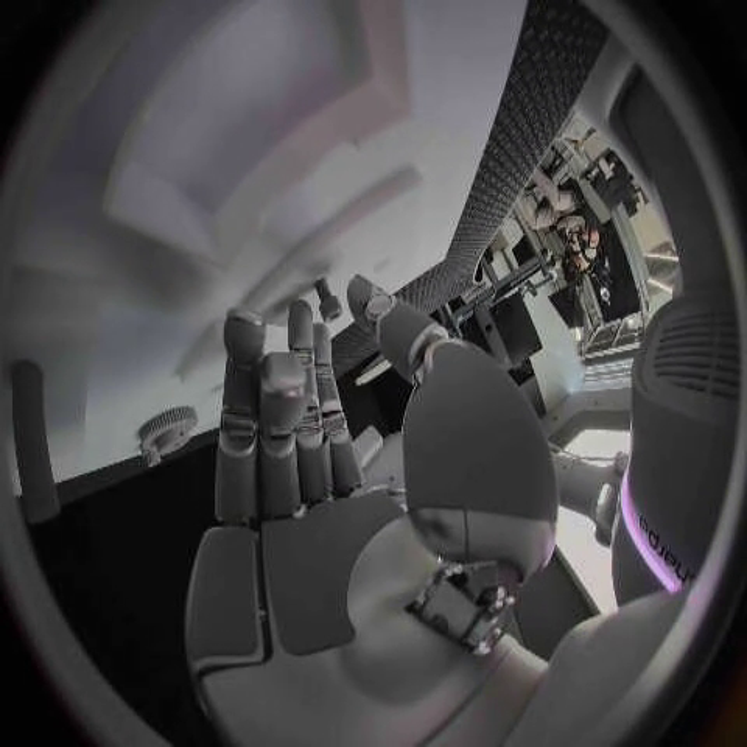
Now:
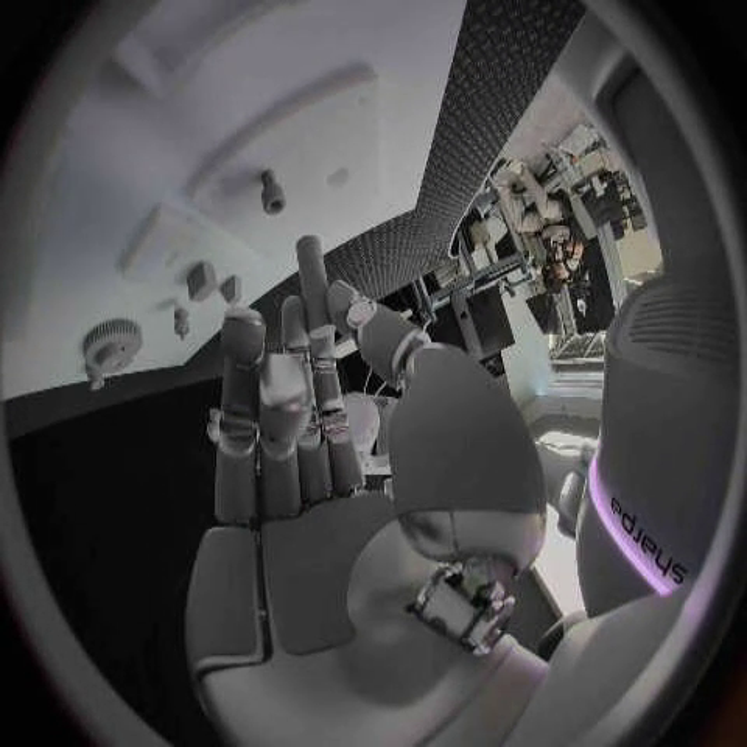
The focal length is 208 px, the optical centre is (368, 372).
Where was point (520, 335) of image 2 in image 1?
[546, 337]
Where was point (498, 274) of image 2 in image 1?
[519, 280]
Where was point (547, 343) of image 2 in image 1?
[574, 337]
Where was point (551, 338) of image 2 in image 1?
[578, 331]
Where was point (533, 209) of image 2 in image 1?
[545, 204]
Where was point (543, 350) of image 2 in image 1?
[571, 347]
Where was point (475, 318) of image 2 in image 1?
[500, 329]
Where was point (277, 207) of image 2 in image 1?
[336, 317]
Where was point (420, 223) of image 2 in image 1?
[448, 269]
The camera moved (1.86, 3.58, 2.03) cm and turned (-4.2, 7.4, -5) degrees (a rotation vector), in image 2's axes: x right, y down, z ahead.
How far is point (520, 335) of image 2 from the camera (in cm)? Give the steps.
In image 1: (546, 337)
Lens distortion: too large to triangulate
Estimated depth: about 288.3 cm
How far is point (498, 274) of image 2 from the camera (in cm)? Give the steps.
In image 1: (519, 280)
Lens distortion: too large to triangulate
Estimated depth: about 103.5 cm
